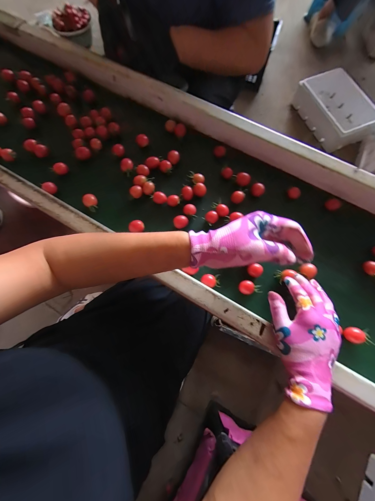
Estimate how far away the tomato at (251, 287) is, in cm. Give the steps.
Opposite edges: (238, 286), (260, 286)
Real size ~ 4.2 cm
Size in pixels = 260 - 238 = 22 px
Focal length ~ 200 px
Distance from the camera = focal length * real size / size in pixels = 200 * 4.2 / 22 = 38.2 cm
